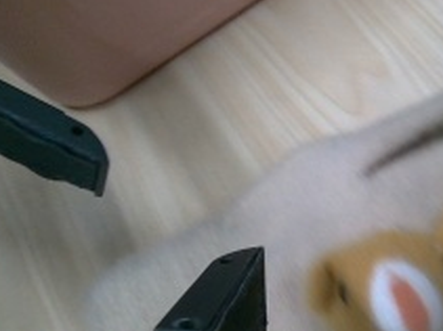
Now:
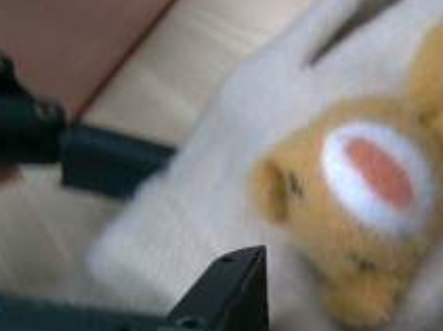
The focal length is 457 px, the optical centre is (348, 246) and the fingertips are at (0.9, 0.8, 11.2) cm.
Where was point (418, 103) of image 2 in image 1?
out of view
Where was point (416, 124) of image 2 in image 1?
[440, 265]
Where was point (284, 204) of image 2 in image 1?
[329, 301]
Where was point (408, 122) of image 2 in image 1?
[435, 262]
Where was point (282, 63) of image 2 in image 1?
[345, 166]
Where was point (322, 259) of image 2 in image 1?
out of view
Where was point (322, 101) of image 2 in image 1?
[372, 215]
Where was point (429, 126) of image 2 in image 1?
out of view
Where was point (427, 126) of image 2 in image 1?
out of view
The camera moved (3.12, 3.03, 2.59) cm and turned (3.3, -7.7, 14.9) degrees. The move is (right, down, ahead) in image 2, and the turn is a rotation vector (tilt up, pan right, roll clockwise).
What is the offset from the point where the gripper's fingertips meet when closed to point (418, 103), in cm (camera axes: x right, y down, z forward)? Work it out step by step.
In image 1: out of view, so can't triangulate
Depth by eye ≈ 10.3 cm
Right of the camera = (x - centre x) · depth / focal length = (418 - 348) · 10.3 / 457 = 1.6 cm
Down from the camera = (y - centre y) · depth / focal length = (103 - 246) · 10.3 / 457 = -3.2 cm
From the fingertips = (right, down, depth) - fingertips = (1.6, -3.2, 10.3) - (0.9, 0.8, 11.2) = (0.7, -4.0, -0.9) cm
Between the fingers? no
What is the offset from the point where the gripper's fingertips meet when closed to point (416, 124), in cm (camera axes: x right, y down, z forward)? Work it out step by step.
In image 1: (440, 265)
Lens distortion: small
Corrected for the turn = (440, 265) rotated by (-3.3, 7.7, -14.9) degrees = (511, 259)
Shift in y = 259 - 124 = 135 px
Pixels from centre = 259 - 246 = 13 px
Depth = (focal length · move down - pixels from centre · move ahead) / shift = (457 · 3.03 - 13 · 2.59) / 135 = (1384.71 - 33.67) / 135 = 1351.04 / 135 = 10.0 cm
Right of the camera = (x - centre x) · depth / focal length = (416 - 348) · 10.0 / 457 = 1.5 cm
Down from the camera = (y - centre y) · depth / focal length = (124 - 246) · 10.0 / 457 = -2.7 cm
From the fingertips = (right, down, depth) - fingertips = (1.5, -2.7, 10.0) - (0.9, 0.8, 11.2) = (0.6, -3.5, -1.2) cm
Between the fingers? no
